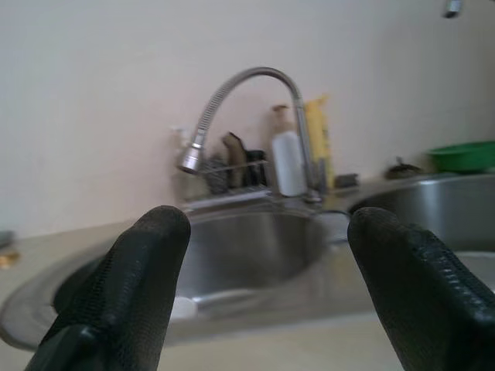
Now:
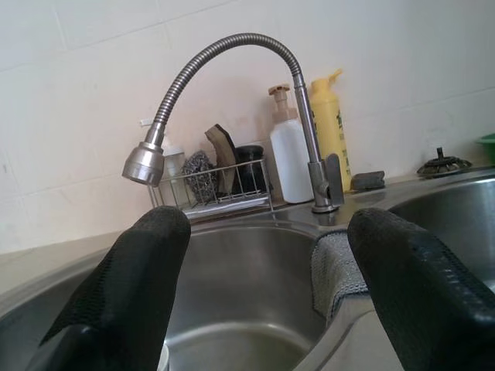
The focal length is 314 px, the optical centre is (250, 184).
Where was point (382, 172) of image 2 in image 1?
[356, 174]
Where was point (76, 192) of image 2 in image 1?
[104, 185]
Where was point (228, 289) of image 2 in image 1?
[237, 262]
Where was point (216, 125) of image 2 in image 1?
[230, 133]
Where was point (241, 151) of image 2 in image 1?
[249, 154]
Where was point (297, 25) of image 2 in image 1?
[294, 58]
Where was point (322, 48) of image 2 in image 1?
[313, 76]
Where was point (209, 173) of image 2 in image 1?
[224, 171]
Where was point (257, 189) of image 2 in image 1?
[260, 184]
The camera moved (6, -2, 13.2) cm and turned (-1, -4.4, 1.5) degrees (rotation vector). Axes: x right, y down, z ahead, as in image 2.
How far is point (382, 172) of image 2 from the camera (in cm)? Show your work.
Same point in image 1: (356, 174)
Lens distortion: small
Without the rotation = (356, 174) rotated by (1, 4.4, -1.5) degrees = (383, 165)
Parallax in y = 165 - 172 = -7 px, too small to triangulate
Depth by eye: about 51.2 cm
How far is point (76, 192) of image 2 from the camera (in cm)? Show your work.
Same point in image 1: (104, 185)
Lens distortion: small
Without the rotation = (104, 185) rotated by (1, 4.4, -1.5) degrees = (132, 183)
Parallax in x = 132 - 76 = 56 px
Pixels from centre = 132 - 250 = -118 px
Depth = (focal length * move right - pixels from centre * move ahead) / parallax = (314 * 6 - (-118) * 13.2) / 56 = (1884 - (-1557.6)) / 56 = 3441.6 / 56 = 61.5 cm
